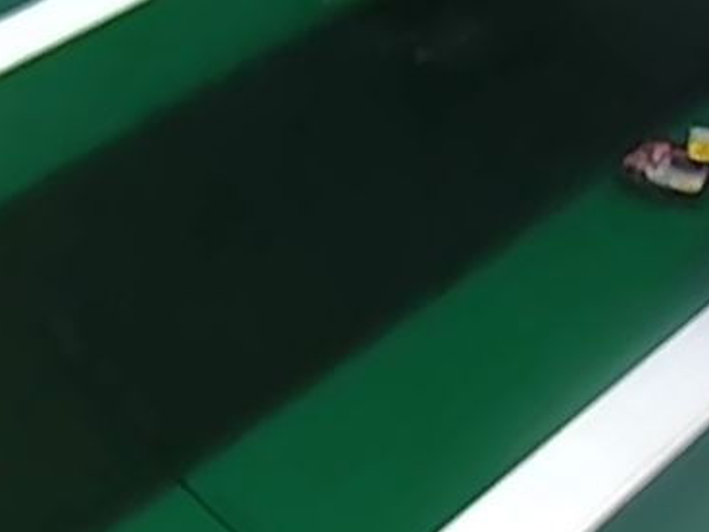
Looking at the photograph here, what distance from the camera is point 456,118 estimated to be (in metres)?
0.956

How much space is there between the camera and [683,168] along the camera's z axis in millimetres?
617

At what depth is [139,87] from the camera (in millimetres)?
887

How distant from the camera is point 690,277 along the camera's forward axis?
61.7cm

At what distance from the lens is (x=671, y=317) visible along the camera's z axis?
0.633 meters

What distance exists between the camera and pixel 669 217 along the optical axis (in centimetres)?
60.4
